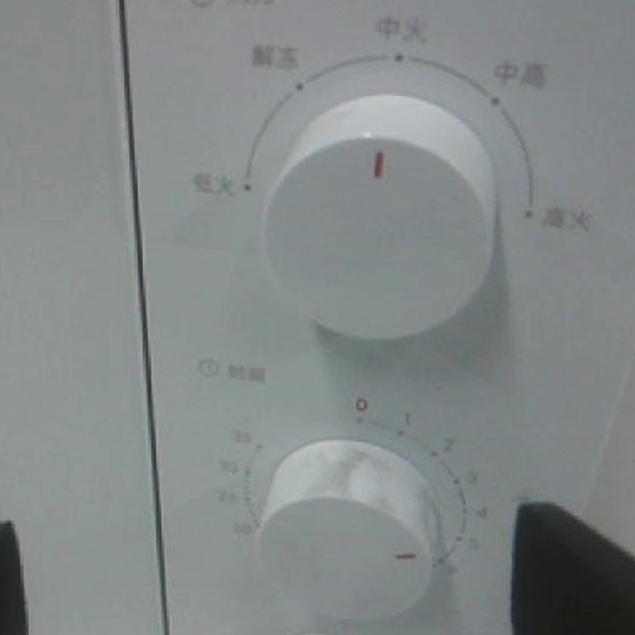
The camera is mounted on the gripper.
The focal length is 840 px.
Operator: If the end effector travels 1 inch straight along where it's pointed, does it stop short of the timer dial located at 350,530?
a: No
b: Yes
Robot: b
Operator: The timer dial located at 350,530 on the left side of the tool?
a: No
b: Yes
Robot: a
